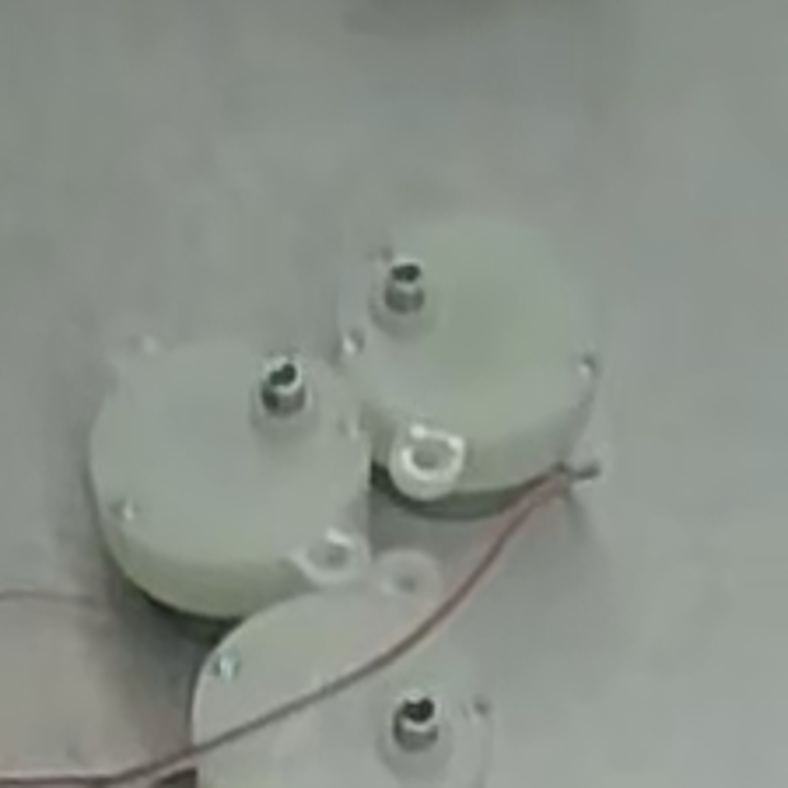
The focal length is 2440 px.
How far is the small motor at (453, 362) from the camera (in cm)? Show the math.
Edges: (465, 216), (465, 508)
Physical size ~ 3.4 cm
Size in the image = 508 - 216 = 292 px
Depth = focal length * physical size / size in the image = 2440 * 3.4 / 292 = 28.4 cm
